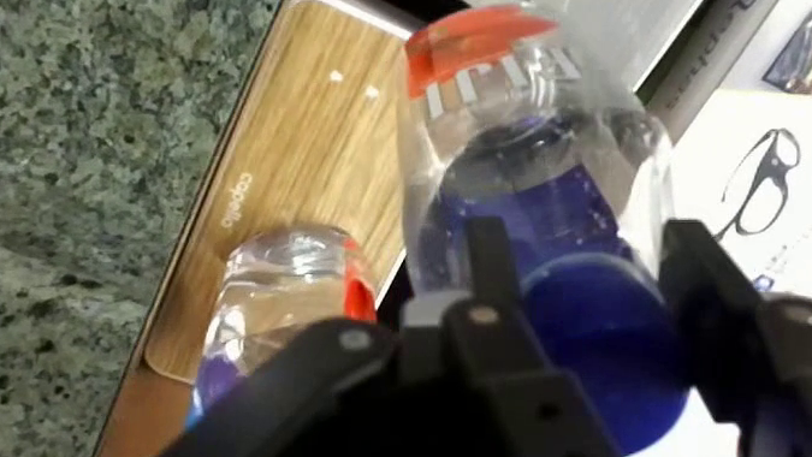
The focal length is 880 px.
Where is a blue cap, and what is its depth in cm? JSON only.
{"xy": [603, 345], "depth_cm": 14.4}
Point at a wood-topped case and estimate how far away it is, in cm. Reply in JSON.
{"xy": [295, 100], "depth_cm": 38.1}
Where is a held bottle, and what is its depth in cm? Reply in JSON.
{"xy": [537, 183], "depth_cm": 18.3}
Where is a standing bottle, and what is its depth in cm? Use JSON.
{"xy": [285, 291], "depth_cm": 35.1}
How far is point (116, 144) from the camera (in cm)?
56.0
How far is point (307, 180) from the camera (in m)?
0.397
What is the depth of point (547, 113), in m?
0.199
